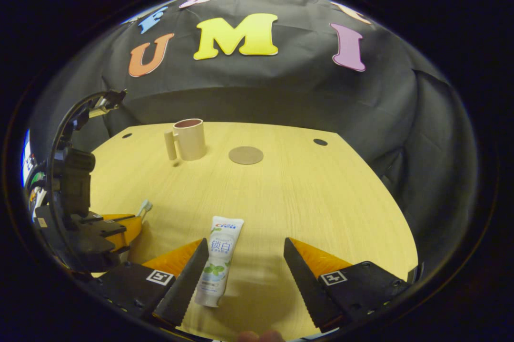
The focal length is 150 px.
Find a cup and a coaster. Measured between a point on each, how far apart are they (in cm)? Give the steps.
Cup: at (189, 138), depth ≈ 32.6 cm
Coaster: at (246, 155), depth ≈ 39.0 cm
Gap across the image ≈ 13.7 cm
Depth gap = 39.0 - 32.6 = 6.4 cm
Straight-line distance = √(gap across the image² + depth gap²) = √(13.7² + 6.4²) = 15.1 cm
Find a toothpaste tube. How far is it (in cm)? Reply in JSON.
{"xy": [220, 266], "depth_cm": 15.2}
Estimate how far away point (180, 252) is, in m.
0.109
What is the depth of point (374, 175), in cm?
34.2
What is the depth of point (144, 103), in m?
0.545
